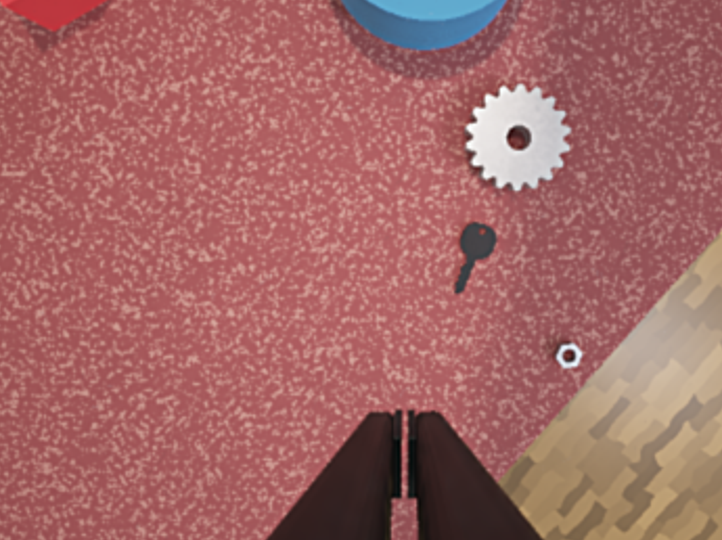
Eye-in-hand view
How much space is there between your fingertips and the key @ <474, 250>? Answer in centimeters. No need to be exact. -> 17 centimeters
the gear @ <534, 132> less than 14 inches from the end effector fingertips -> yes
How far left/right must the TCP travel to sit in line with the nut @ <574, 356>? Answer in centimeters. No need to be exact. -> 10 centimeters to the right
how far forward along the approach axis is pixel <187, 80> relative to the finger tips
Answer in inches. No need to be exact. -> 7 inches
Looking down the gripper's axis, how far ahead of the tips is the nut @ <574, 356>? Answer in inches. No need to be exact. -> 7 inches
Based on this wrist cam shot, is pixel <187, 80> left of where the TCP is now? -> yes
